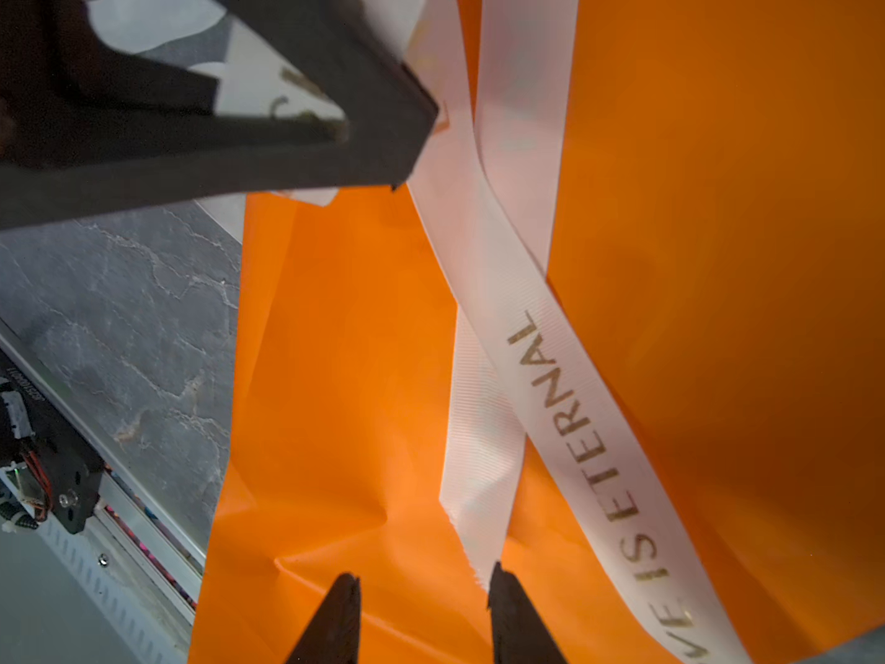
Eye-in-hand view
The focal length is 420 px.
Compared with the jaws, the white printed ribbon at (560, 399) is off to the right.
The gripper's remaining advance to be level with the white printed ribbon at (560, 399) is 43 mm.
